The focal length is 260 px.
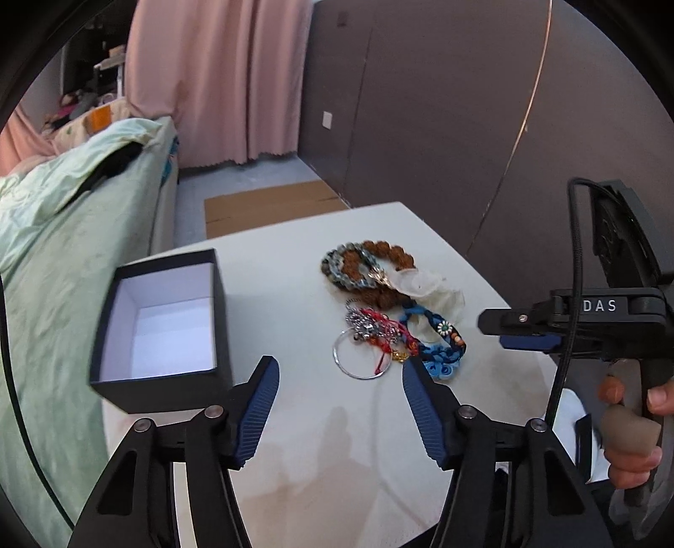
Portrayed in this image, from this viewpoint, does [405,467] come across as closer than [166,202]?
Yes

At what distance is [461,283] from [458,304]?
0.061m

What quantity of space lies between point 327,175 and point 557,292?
4.600 feet

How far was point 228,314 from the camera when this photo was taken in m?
0.227

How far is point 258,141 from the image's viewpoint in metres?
1.369

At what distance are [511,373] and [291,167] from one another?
163.0 cm

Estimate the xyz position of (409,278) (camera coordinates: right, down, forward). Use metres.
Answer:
(0.070, -0.015, 0.252)

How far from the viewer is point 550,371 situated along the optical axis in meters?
0.213

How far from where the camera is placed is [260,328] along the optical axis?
0.222 m

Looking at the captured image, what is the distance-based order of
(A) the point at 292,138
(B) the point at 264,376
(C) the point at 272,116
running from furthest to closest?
(A) the point at 292,138 → (C) the point at 272,116 → (B) the point at 264,376

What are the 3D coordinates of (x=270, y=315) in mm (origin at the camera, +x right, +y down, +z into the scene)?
(-63, 21, 233)

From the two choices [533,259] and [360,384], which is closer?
[360,384]

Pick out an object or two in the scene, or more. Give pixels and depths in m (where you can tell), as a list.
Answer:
- brown bead bracelet (390, 253)
- thin silver ring (358, 358)
- green cover (63, 236)
- cream fabric flower (434, 291): 0.232 m
- grey bead bracelet (343, 274)
- white table (295, 261): 0.284 m

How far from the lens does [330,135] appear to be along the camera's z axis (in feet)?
3.872

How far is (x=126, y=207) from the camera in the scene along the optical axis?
353mm

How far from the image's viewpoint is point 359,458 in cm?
15.8

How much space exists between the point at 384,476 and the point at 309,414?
0.073 meters

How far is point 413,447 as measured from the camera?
0.166 metres
